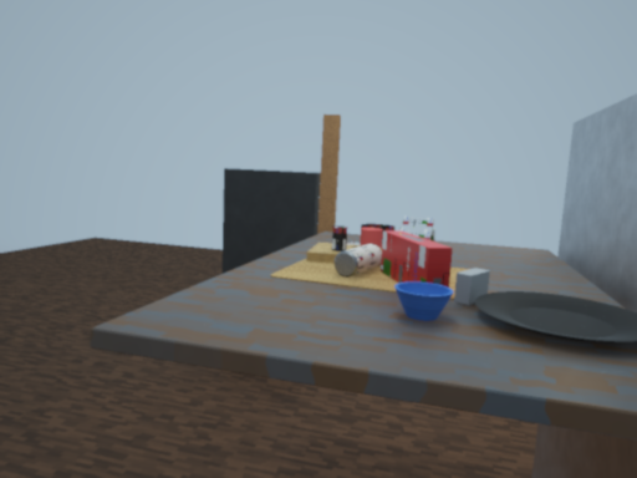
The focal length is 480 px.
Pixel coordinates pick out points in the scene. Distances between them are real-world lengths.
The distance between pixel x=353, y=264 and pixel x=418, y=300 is 10.6 in.
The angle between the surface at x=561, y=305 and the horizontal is 12°.
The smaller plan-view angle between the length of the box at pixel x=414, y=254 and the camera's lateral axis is 77°.
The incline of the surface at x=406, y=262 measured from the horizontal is 90°.
